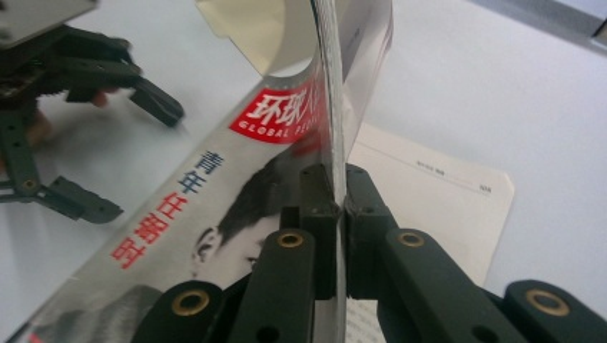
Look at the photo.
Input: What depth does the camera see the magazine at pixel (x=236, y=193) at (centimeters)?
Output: 21.9 centimeters
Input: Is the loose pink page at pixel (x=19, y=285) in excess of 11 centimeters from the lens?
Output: The camera can't see the loose pink page from here.
